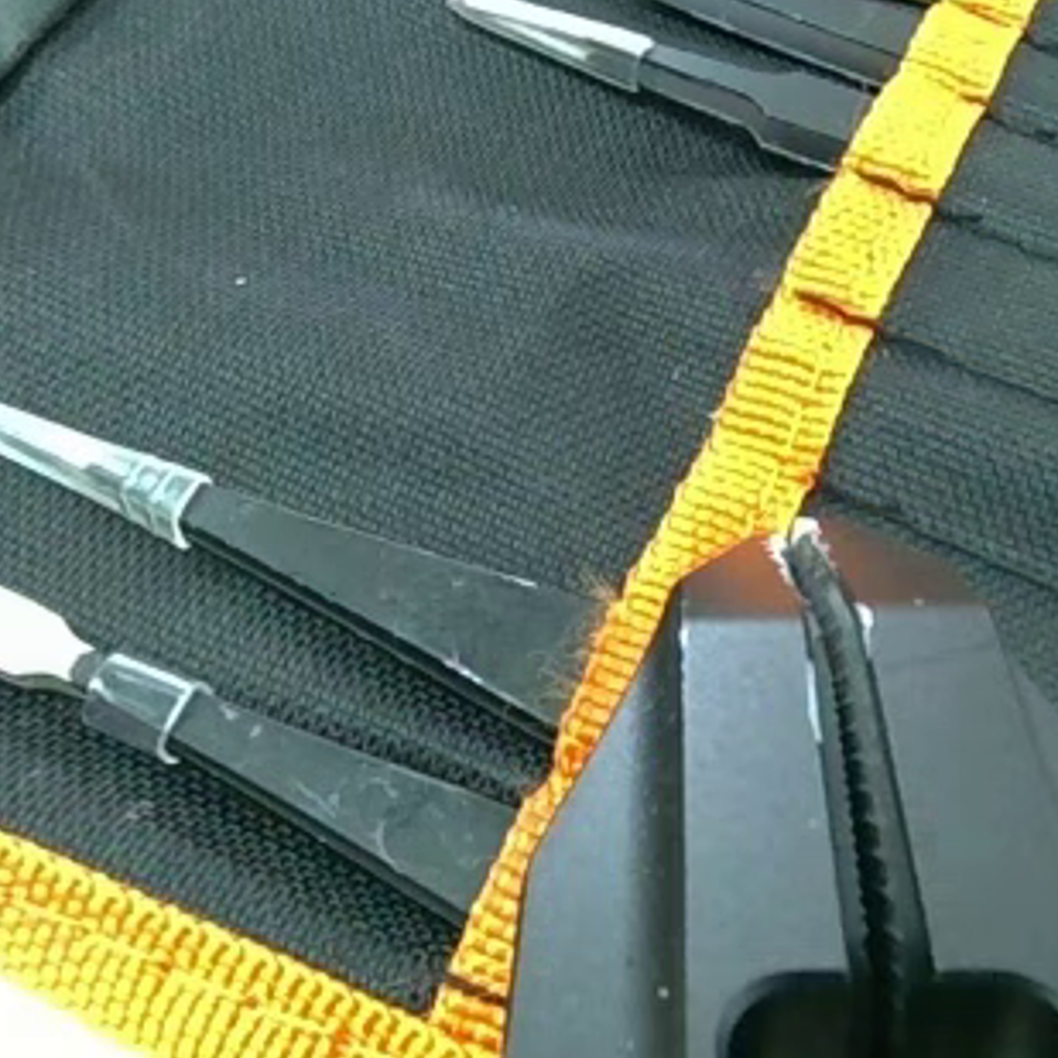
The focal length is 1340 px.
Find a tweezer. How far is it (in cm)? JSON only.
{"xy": [796, 114], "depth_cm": 13.5}
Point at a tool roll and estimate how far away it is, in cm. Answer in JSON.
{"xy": [22, 53], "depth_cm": 13.8}
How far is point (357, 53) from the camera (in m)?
0.14
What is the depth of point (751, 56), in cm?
14.3
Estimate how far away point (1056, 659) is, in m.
0.10
